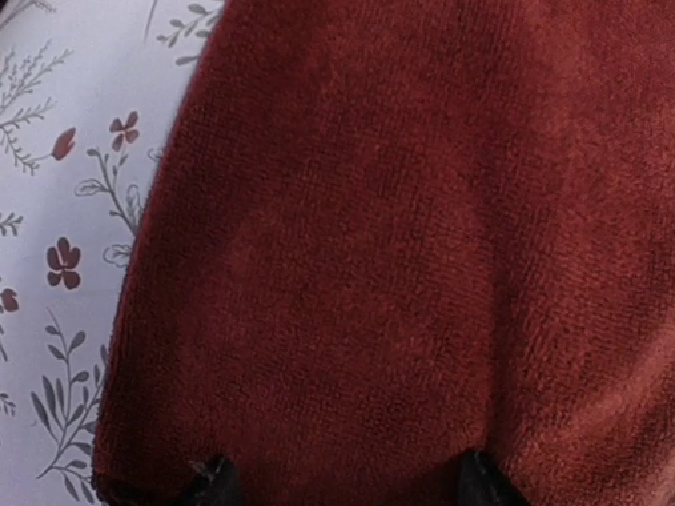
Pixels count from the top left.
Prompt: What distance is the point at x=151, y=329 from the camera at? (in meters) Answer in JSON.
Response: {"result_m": 0.10}

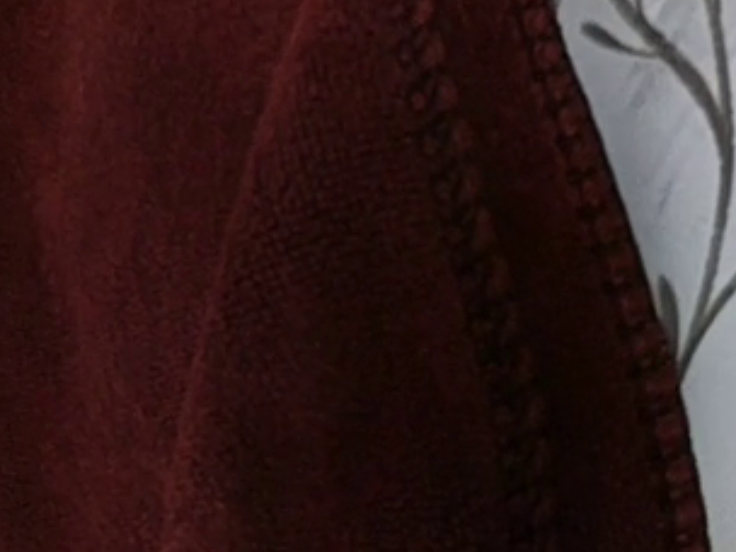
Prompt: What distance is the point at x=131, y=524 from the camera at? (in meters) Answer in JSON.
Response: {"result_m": 0.14}

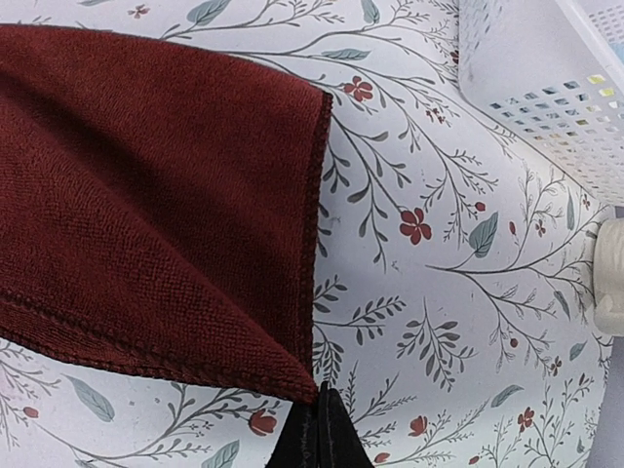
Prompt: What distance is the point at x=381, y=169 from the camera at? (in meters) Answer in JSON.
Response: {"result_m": 0.16}

